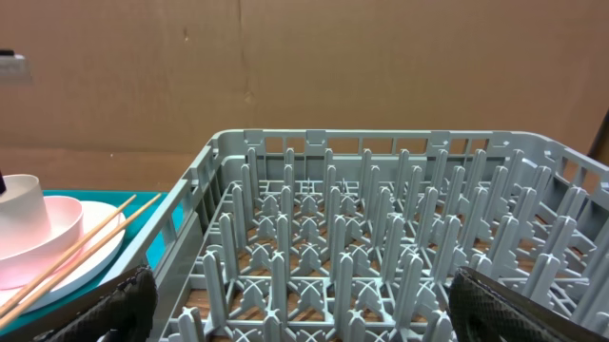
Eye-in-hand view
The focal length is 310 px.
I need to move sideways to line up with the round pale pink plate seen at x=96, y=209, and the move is 272 mm left.
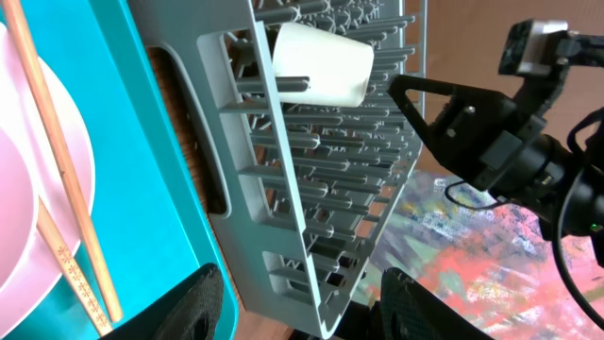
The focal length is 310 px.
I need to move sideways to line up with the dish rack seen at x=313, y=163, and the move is 13 mm right.
